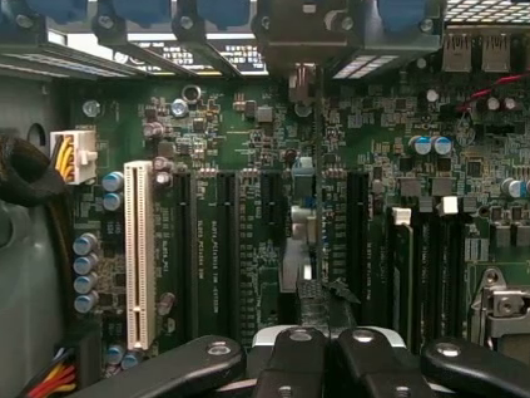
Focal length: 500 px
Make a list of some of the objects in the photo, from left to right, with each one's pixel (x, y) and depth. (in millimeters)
- white power connector: [83, 165], 219 mm
- blue capacitor: [84, 303], 229 mm
- blue capacitor: [112, 202], 228 mm
- blue capacitor: [114, 181], 228 mm
- blue capacitor: [114, 355], 232 mm
- blue capacitor: [130, 359], 232 mm
- white expansion slot: [138, 175], 222 mm
- black memory slot: [183, 199], 226 mm
- black memory slot: [227, 182], 231 mm
- black memory slot: [272, 187], 233 mm
- black memory slot: [356, 182], 233 mm
- black memory slot: [437, 234], 235 mm
- blue capacitor: [442, 146], 230 mm
- black memory slot: [455, 304], 238 mm

